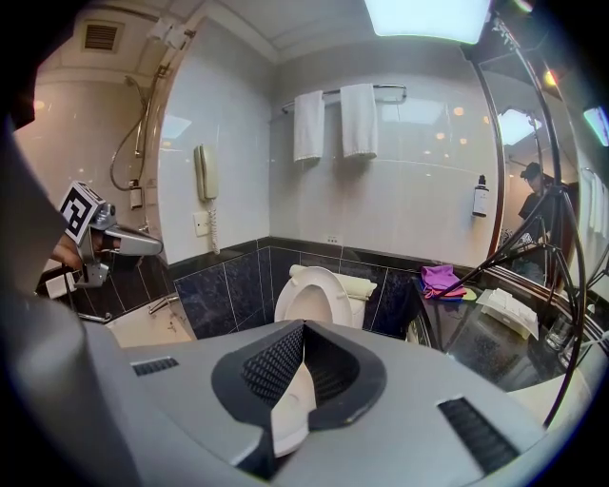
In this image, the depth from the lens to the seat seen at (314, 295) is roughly 59.2 centimeters.
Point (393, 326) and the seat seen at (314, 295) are 50.7 centimeters apart.
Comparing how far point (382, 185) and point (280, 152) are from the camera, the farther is point (280, 152).
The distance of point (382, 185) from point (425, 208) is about 21.0 centimeters.
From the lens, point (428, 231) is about 50.2 centimeters away.
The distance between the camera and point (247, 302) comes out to 80.0 centimeters.
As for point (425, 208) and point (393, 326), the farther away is point (393, 326).
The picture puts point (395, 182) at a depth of 51.9 centimeters.
